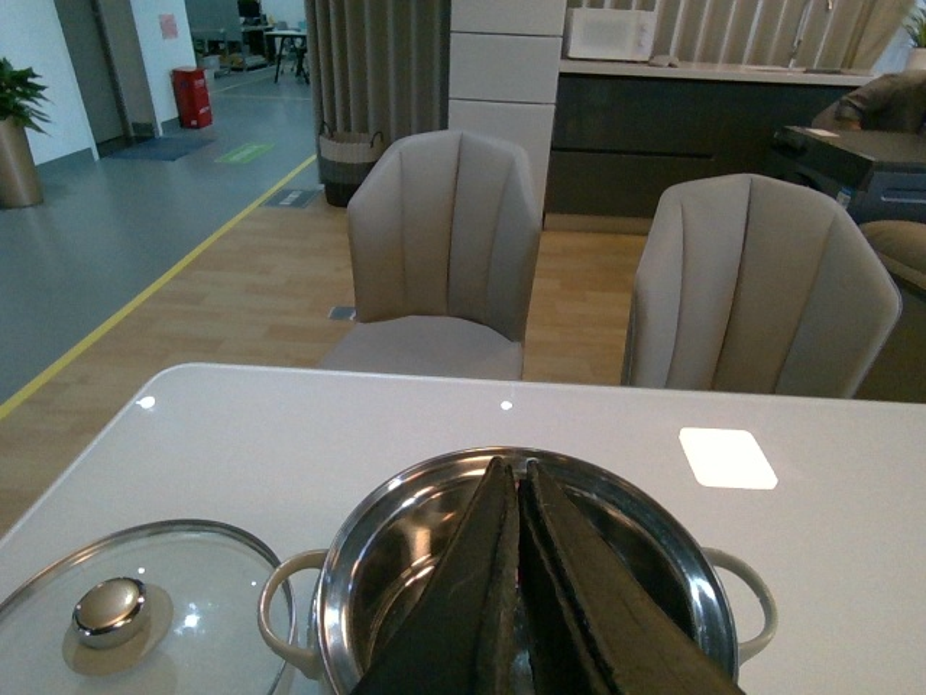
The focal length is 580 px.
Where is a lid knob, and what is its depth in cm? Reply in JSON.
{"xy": [110, 614], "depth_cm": 39.4}
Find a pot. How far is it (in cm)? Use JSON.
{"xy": [381, 558], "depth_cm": 38.3}
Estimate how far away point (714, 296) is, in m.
1.129
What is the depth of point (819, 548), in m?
0.564
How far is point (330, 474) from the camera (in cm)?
63.1
